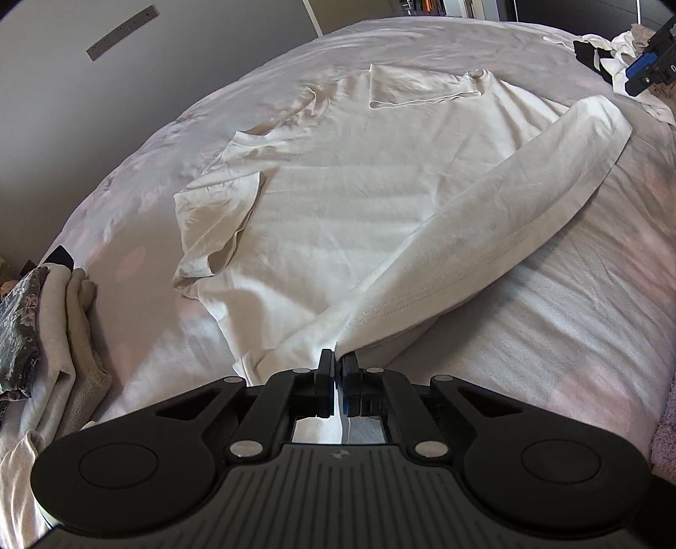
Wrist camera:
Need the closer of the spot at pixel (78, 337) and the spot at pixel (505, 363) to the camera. the spot at pixel (505, 363)
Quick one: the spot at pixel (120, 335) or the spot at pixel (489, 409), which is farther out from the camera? the spot at pixel (120, 335)
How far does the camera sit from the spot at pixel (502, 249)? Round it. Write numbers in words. eighteen centimetres
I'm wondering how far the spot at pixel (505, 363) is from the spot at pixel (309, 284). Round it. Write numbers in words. seventeen centimetres
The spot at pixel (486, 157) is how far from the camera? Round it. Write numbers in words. twenty-nine centimetres
